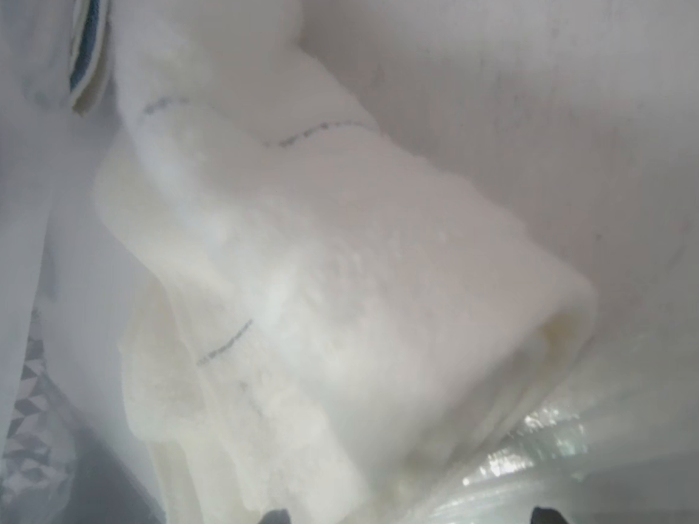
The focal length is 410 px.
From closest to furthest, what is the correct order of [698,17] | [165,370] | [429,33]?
[698,17], [429,33], [165,370]

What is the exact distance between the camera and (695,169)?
7.0 cm

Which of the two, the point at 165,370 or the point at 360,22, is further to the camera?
the point at 165,370

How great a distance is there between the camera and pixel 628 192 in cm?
7.7

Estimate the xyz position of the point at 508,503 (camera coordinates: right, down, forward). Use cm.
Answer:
(4.3, 6.0, 10.5)

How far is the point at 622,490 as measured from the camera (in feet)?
0.279

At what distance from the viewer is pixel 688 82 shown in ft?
0.229

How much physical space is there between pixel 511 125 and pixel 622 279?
3.8 centimetres

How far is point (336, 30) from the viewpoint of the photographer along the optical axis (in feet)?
0.380

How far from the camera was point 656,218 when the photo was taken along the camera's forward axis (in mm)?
74

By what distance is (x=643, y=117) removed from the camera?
74 mm

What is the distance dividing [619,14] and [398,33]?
0.157 feet

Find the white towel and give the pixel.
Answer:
[330, 267]

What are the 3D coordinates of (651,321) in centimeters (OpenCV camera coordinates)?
(5.8, 1.1, 7.6)

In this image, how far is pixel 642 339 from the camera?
0.256ft

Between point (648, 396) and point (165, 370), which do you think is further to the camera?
point (165, 370)

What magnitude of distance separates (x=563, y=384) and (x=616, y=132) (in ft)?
0.165

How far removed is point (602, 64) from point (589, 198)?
23 millimetres
